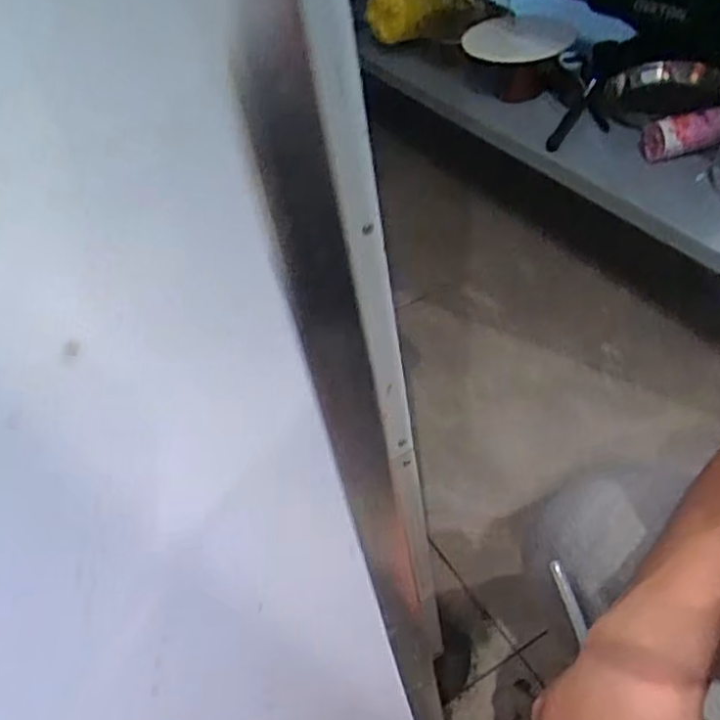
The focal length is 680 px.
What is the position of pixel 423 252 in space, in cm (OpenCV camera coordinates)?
(12.5, -21.2, 134.2)

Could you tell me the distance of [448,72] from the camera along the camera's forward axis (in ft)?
4.161

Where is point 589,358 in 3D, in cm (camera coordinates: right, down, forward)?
(36.1, -0.2, 106.5)

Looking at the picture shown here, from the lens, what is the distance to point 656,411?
972 millimetres

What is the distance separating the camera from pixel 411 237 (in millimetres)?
1335

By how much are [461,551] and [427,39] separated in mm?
947

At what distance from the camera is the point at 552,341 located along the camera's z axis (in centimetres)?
110.3

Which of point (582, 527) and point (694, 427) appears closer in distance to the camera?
point (582, 527)

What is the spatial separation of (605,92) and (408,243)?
433 mm

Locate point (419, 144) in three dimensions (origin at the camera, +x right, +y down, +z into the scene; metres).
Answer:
(0.113, -0.410, 1.290)

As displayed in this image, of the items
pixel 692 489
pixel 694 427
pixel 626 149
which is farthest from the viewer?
pixel 626 149

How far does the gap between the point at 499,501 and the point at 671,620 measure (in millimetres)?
598

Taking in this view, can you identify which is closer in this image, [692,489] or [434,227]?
[692,489]

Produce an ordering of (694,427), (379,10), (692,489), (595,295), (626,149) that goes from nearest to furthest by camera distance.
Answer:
(692,489) < (694,427) < (626,149) < (595,295) < (379,10)

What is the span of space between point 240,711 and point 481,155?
3.439 ft

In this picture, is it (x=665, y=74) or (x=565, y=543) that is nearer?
(x=565, y=543)

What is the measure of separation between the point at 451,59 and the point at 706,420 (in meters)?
0.794

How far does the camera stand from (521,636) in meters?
0.790

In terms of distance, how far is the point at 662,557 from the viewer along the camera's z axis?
0.368 metres

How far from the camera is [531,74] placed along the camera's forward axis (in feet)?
3.982

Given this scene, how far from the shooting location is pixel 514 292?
121.0 centimetres

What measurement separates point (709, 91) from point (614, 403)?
53.8 centimetres

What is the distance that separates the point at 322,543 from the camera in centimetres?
60.2
